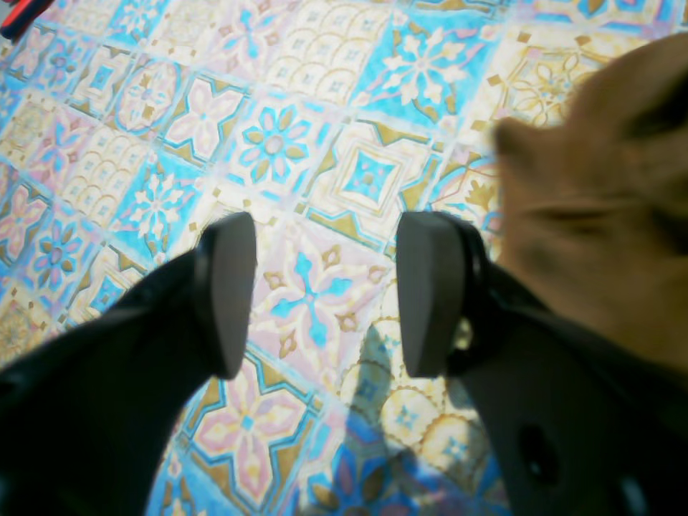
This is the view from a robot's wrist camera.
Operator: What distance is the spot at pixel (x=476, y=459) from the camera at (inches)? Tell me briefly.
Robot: About 7.6 inches from the camera.
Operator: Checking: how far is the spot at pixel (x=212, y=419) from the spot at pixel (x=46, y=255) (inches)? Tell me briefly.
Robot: About 10.2 inches apart.
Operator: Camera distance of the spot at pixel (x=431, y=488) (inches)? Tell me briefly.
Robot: About 7.7 inches.
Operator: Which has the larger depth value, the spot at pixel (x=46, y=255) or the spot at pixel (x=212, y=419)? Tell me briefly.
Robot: The spot at pixel (x=46, y=255) is further.
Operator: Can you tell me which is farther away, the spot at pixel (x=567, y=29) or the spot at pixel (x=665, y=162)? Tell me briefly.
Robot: The spot at pixel (x=567, y=29).
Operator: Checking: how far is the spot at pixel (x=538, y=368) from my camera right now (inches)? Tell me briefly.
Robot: The camera is 2.8 inches from the spot at pixel (x=538, y=368).
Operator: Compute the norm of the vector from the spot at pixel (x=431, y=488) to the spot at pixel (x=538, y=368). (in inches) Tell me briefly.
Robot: Just about 6.3 inches.
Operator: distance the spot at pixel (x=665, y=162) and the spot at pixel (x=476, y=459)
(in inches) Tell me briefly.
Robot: They're about 6.5 inches apart.
